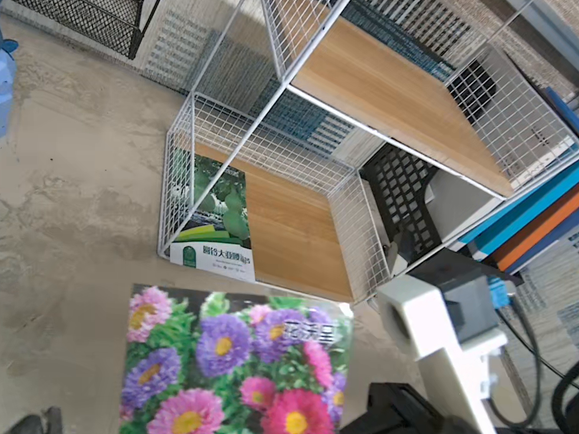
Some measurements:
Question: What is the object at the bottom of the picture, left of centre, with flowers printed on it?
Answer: It is a packet, which looks like a flower seed bag.

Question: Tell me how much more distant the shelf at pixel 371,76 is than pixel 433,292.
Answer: ~8 inches

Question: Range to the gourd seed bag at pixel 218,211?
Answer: ~20 inches

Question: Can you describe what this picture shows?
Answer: A packet with colourful flowers on it is close to the camera, in front of a white wire rack with wooden shelves, one of which holds a green packet.

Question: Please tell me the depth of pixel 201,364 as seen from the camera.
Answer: ~7 inches

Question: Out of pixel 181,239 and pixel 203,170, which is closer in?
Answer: Pixel 181,239

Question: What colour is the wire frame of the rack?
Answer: The wire frame is white.

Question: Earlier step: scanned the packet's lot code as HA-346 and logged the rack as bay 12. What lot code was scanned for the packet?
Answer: HA-346

